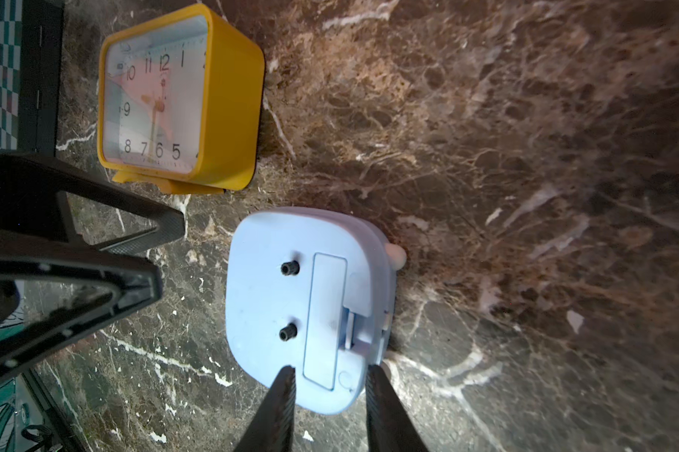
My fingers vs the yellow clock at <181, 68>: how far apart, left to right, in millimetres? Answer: 105 millimetres left.
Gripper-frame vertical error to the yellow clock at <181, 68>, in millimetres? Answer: 105 millimetres up.
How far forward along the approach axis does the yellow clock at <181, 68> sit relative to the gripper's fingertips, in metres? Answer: Around 0.144 metres.
